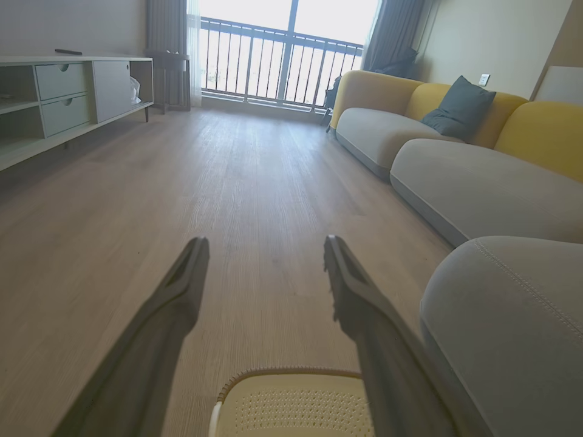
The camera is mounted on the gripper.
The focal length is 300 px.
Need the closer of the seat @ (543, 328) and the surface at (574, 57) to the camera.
The seat @ (543, 328)
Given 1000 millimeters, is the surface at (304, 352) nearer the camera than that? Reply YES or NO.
YES
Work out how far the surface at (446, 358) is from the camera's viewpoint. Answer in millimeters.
~630 millimeters
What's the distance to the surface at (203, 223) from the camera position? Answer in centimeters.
~112.6 centimeters
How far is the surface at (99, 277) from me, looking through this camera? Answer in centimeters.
~79.2 centimeters
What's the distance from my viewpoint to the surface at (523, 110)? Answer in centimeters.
~160.1 centimeters
